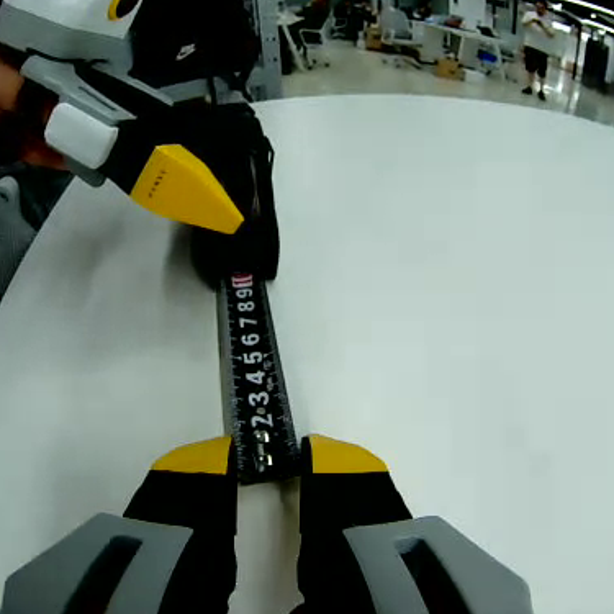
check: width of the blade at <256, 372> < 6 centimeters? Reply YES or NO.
YES
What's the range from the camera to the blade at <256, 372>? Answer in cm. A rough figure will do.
14 centimeters
